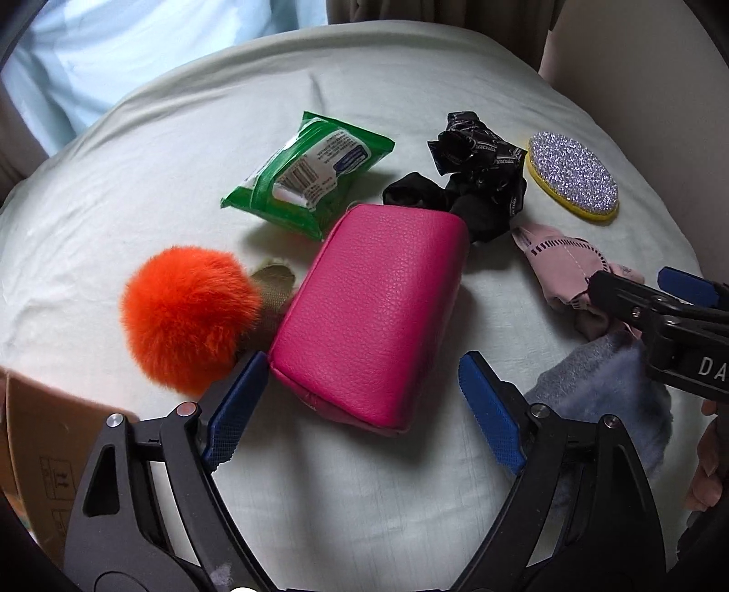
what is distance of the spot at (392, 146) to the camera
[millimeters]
The depth is 191 mm.
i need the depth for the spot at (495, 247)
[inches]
Looks like 6.6 in.
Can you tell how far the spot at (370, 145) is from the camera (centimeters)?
I'd say 18.0 cm.
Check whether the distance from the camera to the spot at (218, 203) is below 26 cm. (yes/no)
yes
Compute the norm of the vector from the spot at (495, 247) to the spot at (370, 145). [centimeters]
approx 11.1 cm
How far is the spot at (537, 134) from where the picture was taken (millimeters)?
I'd estimate 236 mm.
